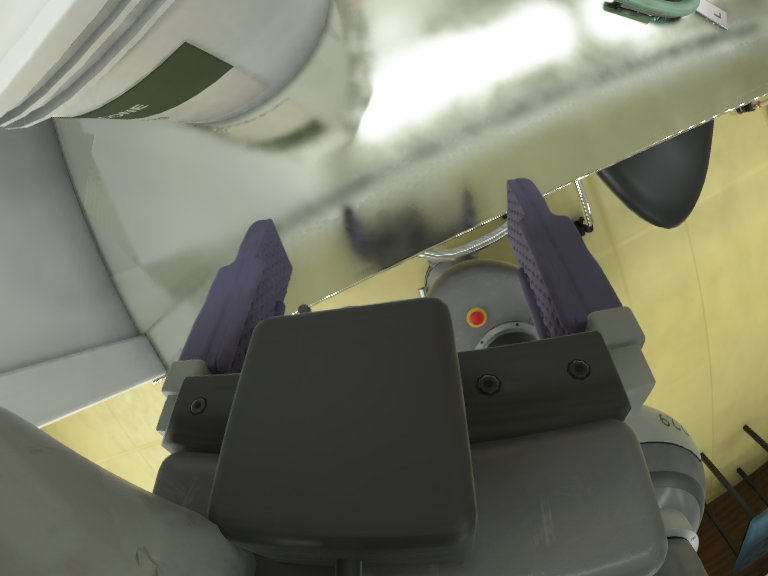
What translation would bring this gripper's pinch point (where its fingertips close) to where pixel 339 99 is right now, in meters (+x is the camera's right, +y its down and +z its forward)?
(-0.031, -0.094, 0.068)

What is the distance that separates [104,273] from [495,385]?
324 mm

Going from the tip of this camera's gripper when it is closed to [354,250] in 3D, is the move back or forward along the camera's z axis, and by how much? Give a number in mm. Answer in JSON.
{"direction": "forward", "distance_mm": 92}

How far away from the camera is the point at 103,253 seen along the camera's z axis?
268mm

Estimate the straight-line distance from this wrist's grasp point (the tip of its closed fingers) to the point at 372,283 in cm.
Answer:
98.8

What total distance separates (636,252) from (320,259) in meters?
1.15

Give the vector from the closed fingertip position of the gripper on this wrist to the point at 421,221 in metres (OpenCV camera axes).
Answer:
(0.020, -0.016, 0.083)

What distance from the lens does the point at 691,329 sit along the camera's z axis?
3.525 ft

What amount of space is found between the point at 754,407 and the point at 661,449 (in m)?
1.66

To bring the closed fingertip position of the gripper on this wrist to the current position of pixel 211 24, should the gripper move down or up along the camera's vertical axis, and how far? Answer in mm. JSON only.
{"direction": "up", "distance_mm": 76}

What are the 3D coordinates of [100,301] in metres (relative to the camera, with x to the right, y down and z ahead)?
(-0.227, 0.011, 0.252)

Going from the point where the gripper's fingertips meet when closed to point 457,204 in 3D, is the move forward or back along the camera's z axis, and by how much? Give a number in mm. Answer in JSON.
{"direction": "forward", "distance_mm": 78}

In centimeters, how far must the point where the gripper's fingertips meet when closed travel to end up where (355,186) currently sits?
9.2

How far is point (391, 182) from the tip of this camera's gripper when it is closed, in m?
0.09

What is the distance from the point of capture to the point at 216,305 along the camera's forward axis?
0.381 ft

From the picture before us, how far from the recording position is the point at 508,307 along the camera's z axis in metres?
0.86

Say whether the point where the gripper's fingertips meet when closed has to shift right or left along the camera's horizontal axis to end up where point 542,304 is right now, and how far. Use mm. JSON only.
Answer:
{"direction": "right", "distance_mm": 47}

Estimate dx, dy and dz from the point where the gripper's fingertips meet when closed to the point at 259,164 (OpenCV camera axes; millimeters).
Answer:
(-86, -57, 83)

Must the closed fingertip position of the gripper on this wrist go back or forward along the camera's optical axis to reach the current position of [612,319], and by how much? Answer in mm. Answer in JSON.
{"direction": "back", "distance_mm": 75}

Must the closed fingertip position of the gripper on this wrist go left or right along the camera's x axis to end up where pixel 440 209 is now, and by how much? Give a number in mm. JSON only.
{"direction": "right", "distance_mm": 32}
